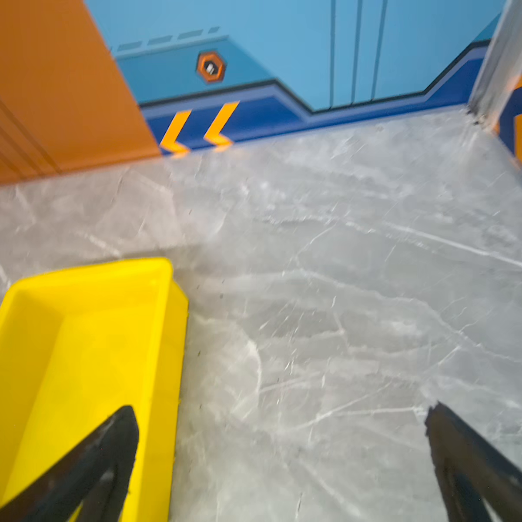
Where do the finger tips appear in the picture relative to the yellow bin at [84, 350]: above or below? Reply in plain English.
In the picture, the finger tips are below the yellow bin at [84, 350].

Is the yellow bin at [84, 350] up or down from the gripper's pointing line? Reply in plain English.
To aim directly at the yellow bin at [84, 350], the end effector must shift, in its own frame, down.

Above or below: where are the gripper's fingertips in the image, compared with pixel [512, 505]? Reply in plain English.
In the image, the gripper's fingertips are above pixel [512, 505].

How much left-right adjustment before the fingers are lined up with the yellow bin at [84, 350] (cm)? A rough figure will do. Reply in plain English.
The sideways correction needed to align the end effector with the yellow bin is 25 centimeters to the left.

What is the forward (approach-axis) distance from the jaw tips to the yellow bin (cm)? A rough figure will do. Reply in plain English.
Along the tool axis, the yellow bin sits beyond the tool tip by 21 centimeters.

